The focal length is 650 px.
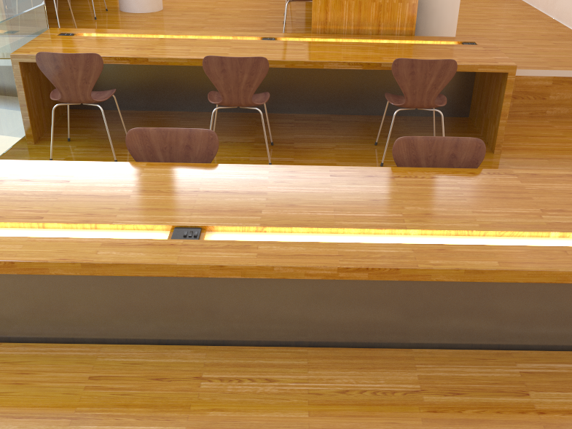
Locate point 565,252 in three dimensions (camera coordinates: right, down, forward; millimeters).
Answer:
(894, 121, 2048)

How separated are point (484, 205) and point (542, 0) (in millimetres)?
5492

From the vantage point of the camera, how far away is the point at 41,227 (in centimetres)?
219

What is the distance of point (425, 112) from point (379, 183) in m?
2.67

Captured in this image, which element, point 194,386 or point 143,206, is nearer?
point 194,386

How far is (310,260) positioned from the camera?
6.52ft

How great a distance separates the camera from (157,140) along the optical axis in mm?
2742

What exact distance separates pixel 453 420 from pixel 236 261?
0.79m

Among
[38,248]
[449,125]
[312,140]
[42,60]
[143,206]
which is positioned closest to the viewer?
[38,248]

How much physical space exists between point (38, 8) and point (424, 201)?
11.3 feet

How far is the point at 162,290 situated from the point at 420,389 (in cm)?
85

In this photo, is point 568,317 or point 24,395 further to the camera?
point 568,317

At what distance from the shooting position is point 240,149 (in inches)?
171

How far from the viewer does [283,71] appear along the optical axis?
484cm

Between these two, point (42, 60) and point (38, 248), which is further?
point (42, 60)

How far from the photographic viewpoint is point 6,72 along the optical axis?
4200 mm

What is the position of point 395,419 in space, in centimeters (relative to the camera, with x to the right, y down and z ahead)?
(31, 58, 183)

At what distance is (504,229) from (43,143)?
129 inches

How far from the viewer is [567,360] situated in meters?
2.05

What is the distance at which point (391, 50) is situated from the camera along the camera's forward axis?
14.2 feet

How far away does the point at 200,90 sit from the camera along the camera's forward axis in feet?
16.1

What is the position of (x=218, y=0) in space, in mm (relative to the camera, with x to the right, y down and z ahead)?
(-731, -2342, 7108)

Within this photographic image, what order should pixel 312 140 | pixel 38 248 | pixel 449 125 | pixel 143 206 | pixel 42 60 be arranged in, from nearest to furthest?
pixel 38 248
pixel 143 206
pixel 42 60
pixel 312 140
pixel 449 125
